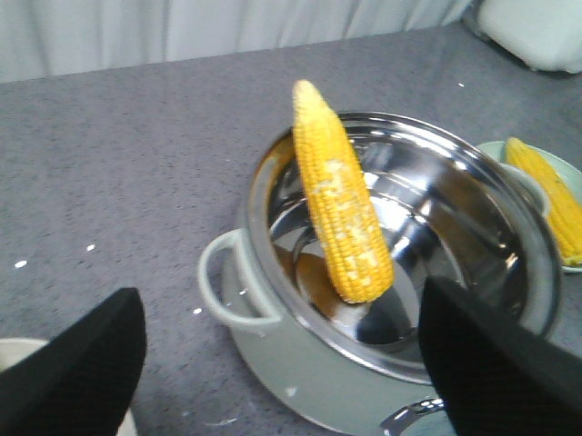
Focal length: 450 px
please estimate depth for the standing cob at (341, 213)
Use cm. Roughly 33.5 centimeters.
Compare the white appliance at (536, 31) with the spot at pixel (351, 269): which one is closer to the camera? The spot at pixel (351, 269).
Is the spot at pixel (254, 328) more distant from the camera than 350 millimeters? No.
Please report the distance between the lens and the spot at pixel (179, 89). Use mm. Roughly 571 millimeters.
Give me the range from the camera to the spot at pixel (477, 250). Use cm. Roughly 38.5 centimeters.
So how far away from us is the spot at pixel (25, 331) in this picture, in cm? Roughly 35.2 centimeters.
